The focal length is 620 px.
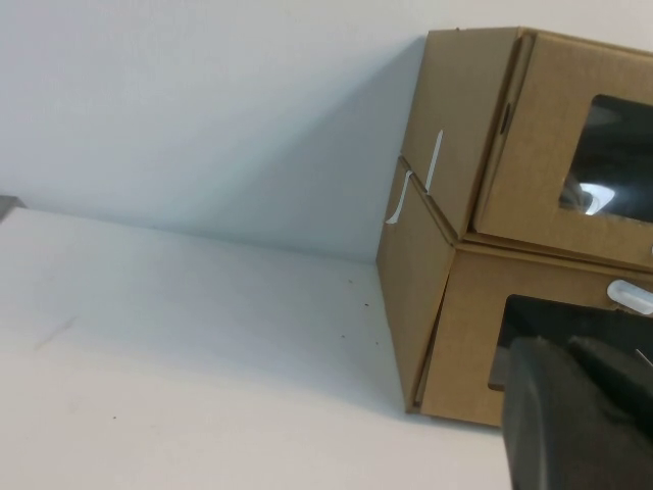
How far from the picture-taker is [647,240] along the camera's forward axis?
386mm

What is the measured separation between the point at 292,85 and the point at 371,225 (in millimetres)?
179

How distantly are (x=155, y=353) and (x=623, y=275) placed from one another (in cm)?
33.7

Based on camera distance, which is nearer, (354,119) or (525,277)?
(525,277)

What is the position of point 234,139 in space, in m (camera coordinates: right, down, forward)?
(-0.091, -0.122, 0.659)

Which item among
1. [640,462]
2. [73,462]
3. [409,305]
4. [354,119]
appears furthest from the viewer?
[354,119]

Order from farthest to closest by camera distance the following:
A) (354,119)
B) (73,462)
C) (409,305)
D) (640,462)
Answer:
(354,119) > (409,305) > (73,462) > (640,462)

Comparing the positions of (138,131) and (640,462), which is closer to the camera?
(640,462)

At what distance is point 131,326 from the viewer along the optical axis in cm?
50.7

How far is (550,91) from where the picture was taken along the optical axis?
35.3cm

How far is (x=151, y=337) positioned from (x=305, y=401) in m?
0.14

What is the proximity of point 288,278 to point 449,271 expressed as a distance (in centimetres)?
28.0

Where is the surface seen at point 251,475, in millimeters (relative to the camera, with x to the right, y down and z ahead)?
(-41, 132, 371)

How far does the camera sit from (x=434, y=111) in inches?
20.60

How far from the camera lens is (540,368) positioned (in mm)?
103

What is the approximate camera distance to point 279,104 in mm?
645

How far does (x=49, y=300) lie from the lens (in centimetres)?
52.1

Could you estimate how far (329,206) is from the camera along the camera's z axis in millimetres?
694

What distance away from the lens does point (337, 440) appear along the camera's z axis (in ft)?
1.37

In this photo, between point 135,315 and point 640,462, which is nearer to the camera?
point 640,462

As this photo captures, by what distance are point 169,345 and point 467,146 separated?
271 millimetres

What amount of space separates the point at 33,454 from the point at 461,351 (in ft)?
0.90

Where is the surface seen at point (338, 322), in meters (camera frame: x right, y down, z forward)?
(0.017, 0.065, 0.582)
